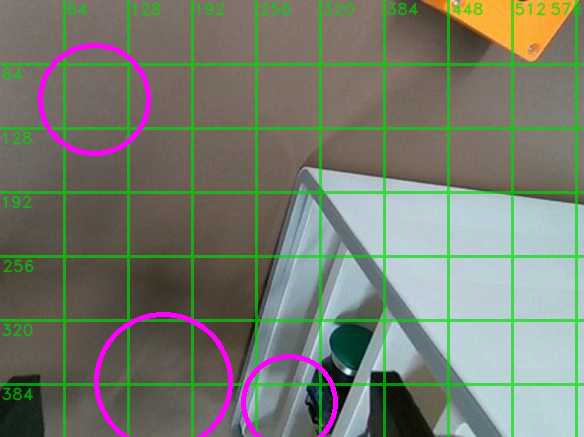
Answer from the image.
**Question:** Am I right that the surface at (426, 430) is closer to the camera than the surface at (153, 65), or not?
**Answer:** yes

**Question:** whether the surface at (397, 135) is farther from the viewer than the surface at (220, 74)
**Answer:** yes

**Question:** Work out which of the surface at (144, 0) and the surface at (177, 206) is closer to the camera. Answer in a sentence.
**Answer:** Between the surface at (144, 0) and the surface at (177, 206), the one closer to the camera is the surface at (144, 0).

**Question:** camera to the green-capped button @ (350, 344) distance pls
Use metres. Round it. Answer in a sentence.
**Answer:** The distance between the lens and the green-capped button @ (350, 344) is 0.38 m.

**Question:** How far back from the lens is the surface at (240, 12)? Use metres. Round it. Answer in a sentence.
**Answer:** Measured from the camera, the surface at (240, 12) is 0.34 m away.

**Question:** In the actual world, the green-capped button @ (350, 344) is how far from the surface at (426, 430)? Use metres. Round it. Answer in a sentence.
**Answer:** The segment joining the green-capped button @ (350, 344) and the surface at (426, 430) has a length of 0.26 m.

